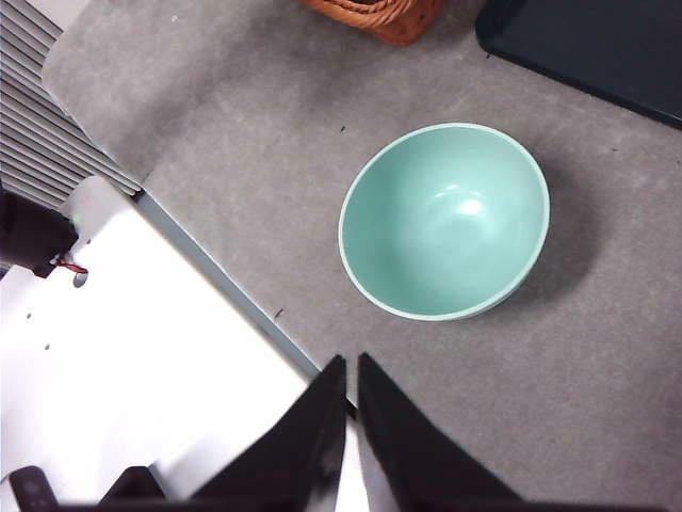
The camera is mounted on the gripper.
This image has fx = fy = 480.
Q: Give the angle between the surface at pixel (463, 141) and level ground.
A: 69 deg
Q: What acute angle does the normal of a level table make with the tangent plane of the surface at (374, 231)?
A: 25 deg
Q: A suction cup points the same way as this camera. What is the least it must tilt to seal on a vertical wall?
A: 58 deg
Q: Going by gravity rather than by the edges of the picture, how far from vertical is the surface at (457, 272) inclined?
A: 82 deg
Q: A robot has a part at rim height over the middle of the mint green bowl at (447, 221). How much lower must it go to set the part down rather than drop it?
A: 5.0 cm
